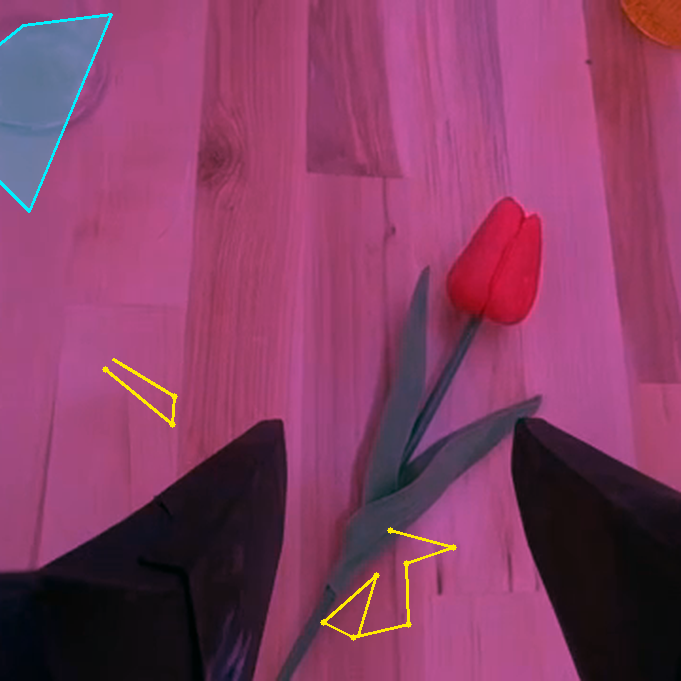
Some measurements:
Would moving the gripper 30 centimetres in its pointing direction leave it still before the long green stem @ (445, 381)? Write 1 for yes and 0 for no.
0

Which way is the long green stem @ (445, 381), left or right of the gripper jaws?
right

